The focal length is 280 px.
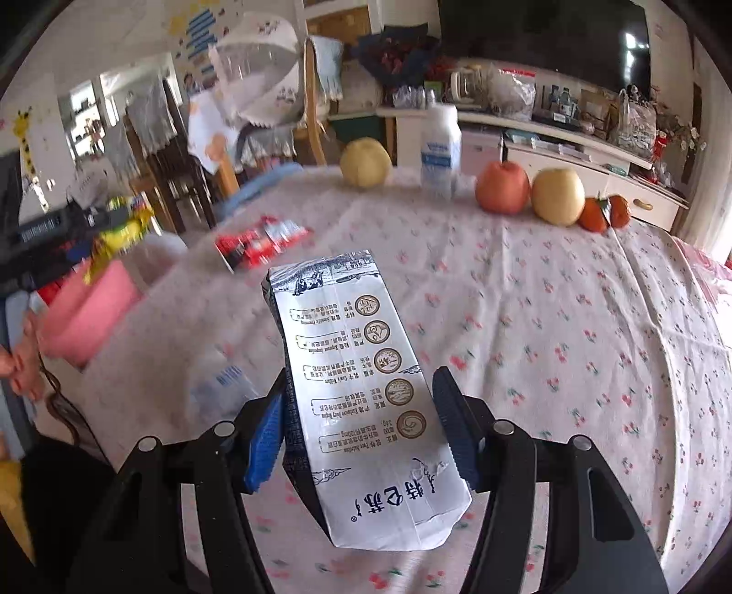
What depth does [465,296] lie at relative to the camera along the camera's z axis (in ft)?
0.773

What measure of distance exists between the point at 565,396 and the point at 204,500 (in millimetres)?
213

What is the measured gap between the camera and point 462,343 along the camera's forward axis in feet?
0.665

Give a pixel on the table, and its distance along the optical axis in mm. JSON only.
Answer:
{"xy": [572, 320], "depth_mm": 201}

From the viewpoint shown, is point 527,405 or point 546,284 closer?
point 527,405

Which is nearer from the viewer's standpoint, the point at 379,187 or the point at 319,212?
the point at 319,212

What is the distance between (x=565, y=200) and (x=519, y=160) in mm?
1045

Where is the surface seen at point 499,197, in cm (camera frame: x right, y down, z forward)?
(16.3, -13.1, 30.6)

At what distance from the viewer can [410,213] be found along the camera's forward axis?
0.346 m

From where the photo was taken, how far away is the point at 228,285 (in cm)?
28.4

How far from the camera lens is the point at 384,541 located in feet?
0.235

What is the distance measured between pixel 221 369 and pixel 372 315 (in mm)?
150

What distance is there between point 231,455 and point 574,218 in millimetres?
407

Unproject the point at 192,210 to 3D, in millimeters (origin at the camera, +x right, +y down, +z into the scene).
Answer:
(-1250, -661, 1648)

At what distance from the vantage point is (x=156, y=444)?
0.057m

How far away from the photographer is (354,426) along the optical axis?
0.315 ft

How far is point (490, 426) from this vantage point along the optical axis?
72mm

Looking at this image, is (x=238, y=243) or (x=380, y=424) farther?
(x=238, y=243)

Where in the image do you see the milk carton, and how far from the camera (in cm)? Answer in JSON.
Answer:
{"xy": [362, 393], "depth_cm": 10.3}
